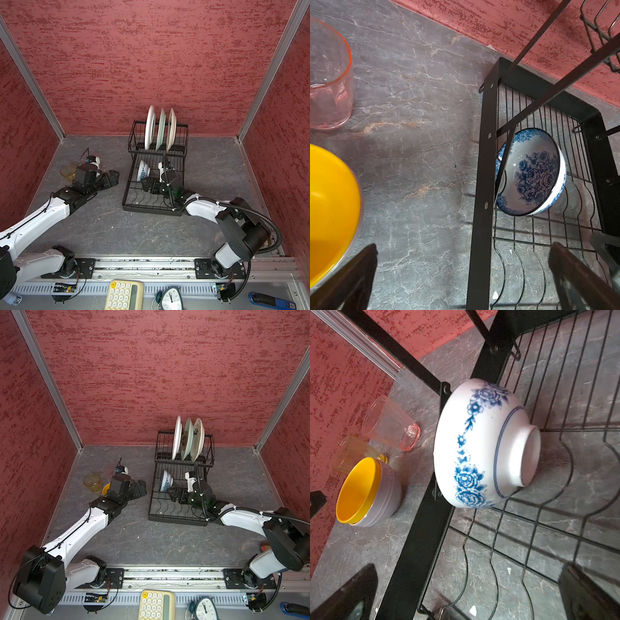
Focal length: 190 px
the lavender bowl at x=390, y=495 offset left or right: Left 12.4 cm
